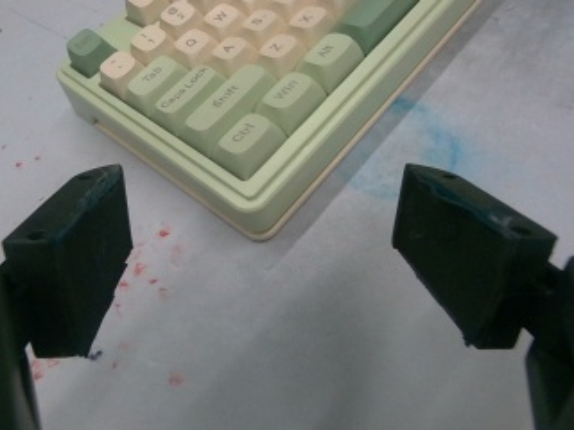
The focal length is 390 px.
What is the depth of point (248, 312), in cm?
13.4
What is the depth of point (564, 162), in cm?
12.8
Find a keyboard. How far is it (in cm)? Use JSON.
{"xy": [237, 88], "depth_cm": 14.8}
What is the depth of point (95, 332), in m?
0.085
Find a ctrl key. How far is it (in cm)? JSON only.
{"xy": [90, 49], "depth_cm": 17.9}
